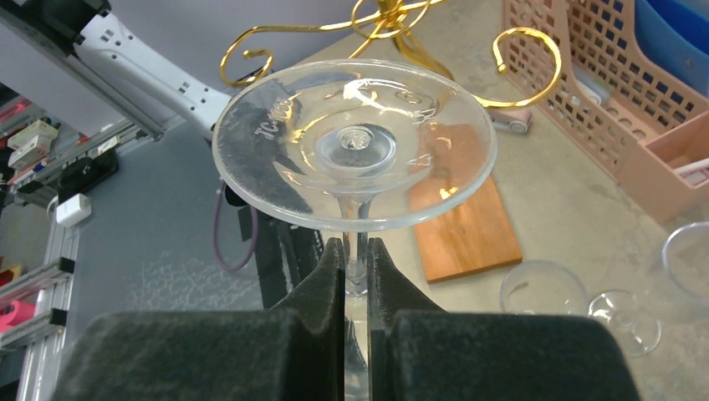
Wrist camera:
The estimated depth of the spot at pixel (33, 148) from the camera is 1.025 m.
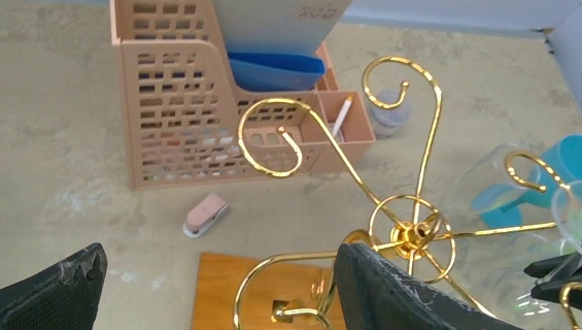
The estimated depth of the spot at pixel (114, 184) from the camera is 0.562 m.
